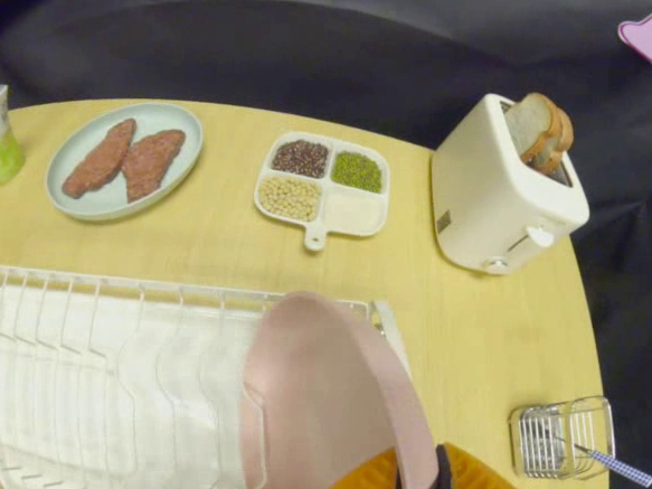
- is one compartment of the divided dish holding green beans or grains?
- Yes, one is.
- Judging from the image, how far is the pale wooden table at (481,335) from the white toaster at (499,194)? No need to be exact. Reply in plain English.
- I get 8 inches.
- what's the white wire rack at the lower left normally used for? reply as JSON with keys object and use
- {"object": "white wire dish rack", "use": "holding washed dishes while they dry"}
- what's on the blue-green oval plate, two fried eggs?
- No, two pieces of brown meat.
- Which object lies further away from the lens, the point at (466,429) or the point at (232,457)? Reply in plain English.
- My answer is the point at (466,429).
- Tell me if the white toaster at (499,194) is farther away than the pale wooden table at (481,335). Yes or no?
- No
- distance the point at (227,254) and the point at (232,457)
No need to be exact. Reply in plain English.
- My estimate is 9 inches.
